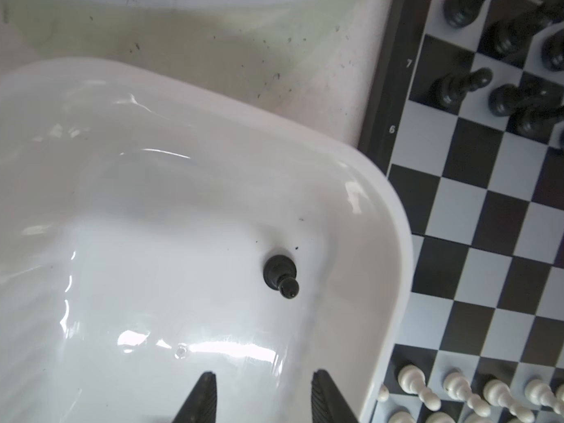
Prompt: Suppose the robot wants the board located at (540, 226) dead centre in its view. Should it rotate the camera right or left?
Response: right

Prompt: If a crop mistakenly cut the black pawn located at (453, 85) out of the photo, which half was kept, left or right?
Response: left

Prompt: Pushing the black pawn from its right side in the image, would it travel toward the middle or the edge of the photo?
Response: the middle

